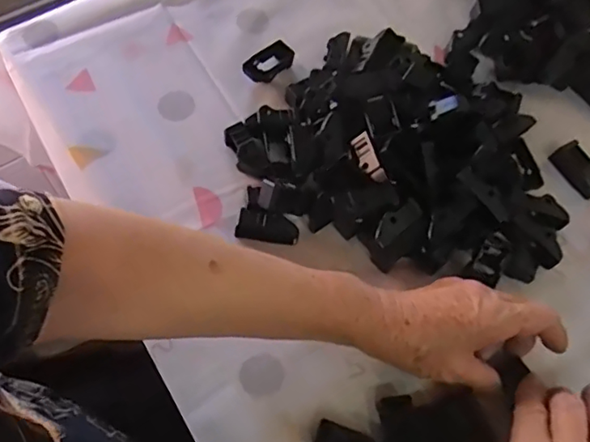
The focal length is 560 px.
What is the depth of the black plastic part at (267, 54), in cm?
51.7
